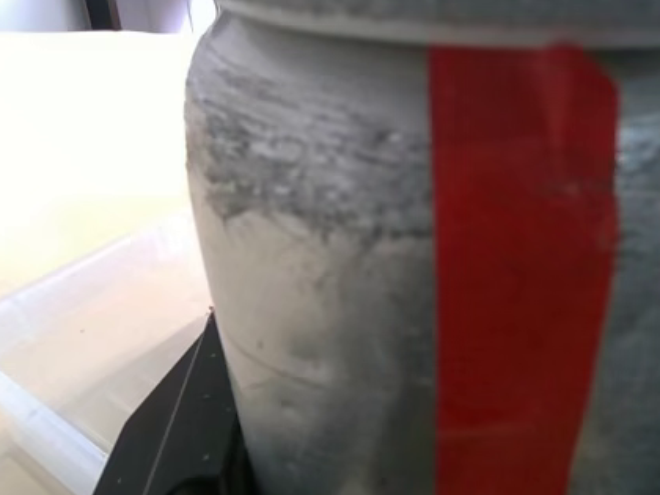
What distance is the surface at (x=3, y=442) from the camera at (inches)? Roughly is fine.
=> 8 in
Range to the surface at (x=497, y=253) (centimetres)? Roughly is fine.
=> 5 cm
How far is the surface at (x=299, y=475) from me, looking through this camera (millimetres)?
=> 58 mm
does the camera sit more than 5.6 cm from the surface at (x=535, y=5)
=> No
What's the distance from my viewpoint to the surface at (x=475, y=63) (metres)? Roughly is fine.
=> 0.05 m
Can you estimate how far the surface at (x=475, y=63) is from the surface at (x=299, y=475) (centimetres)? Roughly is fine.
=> 4 cm
